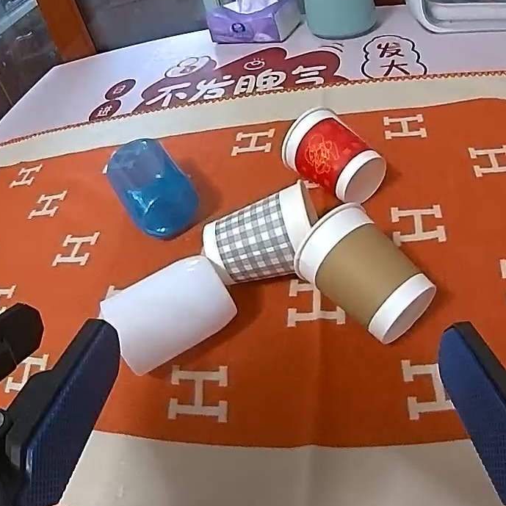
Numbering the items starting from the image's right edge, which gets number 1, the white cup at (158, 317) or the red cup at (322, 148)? The red cup.
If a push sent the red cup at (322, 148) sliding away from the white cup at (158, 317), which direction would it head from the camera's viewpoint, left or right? Right.
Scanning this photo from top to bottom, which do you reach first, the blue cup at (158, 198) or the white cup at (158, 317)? The blue cup.
